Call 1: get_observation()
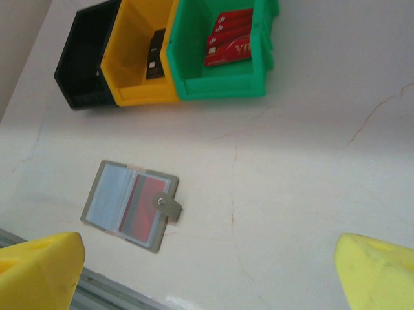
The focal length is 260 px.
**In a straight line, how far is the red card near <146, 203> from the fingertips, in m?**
0.277 m

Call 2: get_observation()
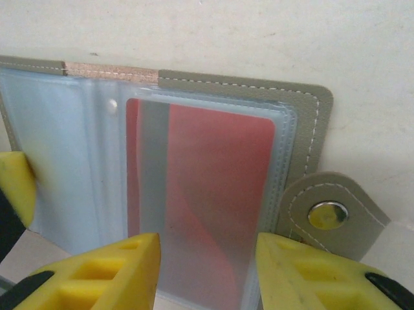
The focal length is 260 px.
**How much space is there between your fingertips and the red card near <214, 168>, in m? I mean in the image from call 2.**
0.029 m

